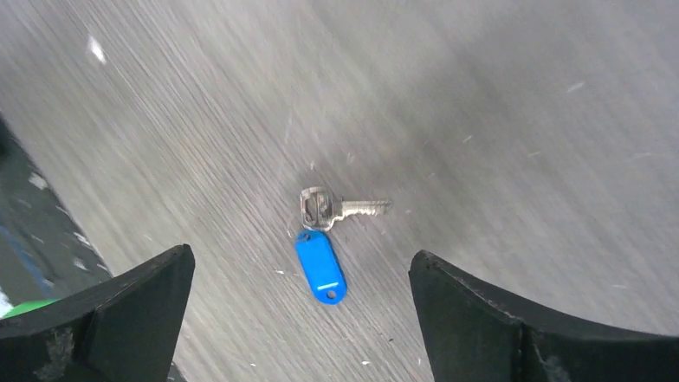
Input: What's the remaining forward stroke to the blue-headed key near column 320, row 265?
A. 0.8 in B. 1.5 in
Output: B
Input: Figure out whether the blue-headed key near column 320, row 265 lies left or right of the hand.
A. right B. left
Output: A
